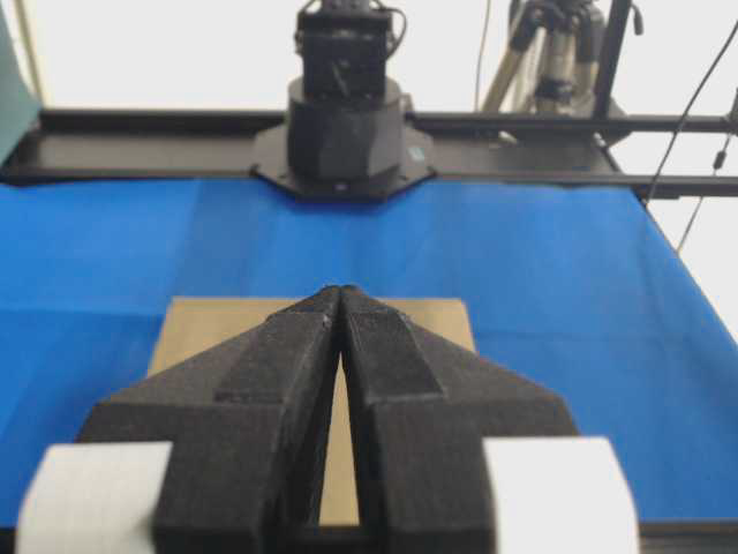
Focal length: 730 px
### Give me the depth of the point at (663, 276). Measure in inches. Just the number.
25.7

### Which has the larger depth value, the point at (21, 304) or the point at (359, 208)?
point at (359, 208)

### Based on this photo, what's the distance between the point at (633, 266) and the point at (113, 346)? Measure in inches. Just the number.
17.9

